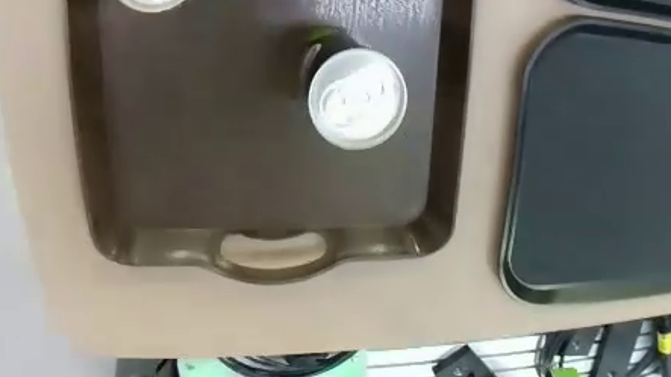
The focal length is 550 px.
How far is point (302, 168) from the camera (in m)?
0.414
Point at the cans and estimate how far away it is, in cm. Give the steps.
Pixel: (358, 99)
Endpoints: (324, 137), (374, 50)
Span in the image = sqrt((374 - 324)**2 + (137 - 50)**2) = 100 px
Real span ~ 5.2 cm
Depth = focal length * real span / span in the image = 550 * 5.2 / 100 = 28.6 cm
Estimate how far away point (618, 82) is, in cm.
42.6
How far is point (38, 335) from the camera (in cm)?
140.1
